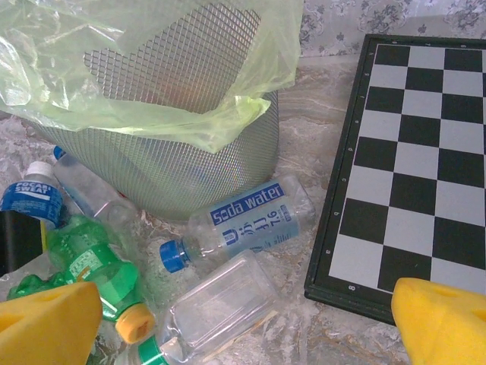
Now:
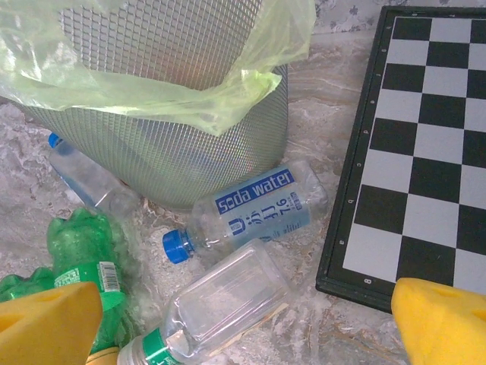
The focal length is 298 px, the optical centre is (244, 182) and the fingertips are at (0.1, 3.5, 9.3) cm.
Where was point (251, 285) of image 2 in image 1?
[243, 294]
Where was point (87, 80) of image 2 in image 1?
[106, 108]
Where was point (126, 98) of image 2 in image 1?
[135, 122]
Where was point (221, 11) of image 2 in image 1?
[218, 47]
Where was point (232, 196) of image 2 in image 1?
[226, 208]
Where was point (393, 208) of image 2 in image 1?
[375, 220]
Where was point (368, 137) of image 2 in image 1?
[352, 154]
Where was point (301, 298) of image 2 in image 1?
[291, 305]
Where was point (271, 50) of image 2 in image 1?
[262, 78]
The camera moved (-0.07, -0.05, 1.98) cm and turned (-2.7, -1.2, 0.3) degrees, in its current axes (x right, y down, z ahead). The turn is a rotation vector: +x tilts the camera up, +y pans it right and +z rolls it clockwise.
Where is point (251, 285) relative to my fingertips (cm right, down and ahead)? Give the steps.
Match in image 1: (243, 294)
Lens distortion: small
Corrected for the turn = (243, 294) rotated by (2.7, 1.2, -0.3) degrees = (250, 278)
Shift in y = 278 - 285 = -7 px, too small to triangulate
Depth by eye ≈ 23.5 cm
Right of the camera = (x - centre x) · depth / focal length = (251 - 244) · 23.5 / 298 = 0.6 cm
Down from the camera = (y - centre y) · depth / focal length = (285 - 182) · 23.5 / 298 = 8.1 cm
Offset = (right, down, depth) - fingertips = (0.6, 8.1, 23.5) - (0.1, 3.5, 9.3) = (0.5, 4.6, 14.2) cm
Between the fingers? no
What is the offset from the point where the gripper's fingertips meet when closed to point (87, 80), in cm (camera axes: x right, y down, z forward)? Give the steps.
Match in image 1: (106, 108)
Lens distortion: small
Corrected for the turn = (106, 108) rotated by (2.7, 1.2, -0.3) degrees = (111, 94)
Shift in x = 111 - 87 = 24 px
Pixels from centre = 111 - 244 = -133 px
Depth = (focal length · move right - pixels from centre · move ahead) / shift = (298 · (-0.07) - (-133) · 1.98) / 24 = (-20.86 - (-263.34)) / 24 = 242.48 / 24 = 10.1 cm
Right of the camera = (x - centre x) · depth / focal length = (87 - 244) · 10.1 / 298 = -5.3 cm
Down from the camera = (y - centre y) · depth / focal length = (80 - 182) · 10.1 / 298 = -3.5 cm
Offset = (right, down, depth) - fingertips = (-5.3, -3.5, 10.1) - (0.1, 3.5, 9.3) = (-5.4, -7.0, 0.8) cm
Between the fingers? no
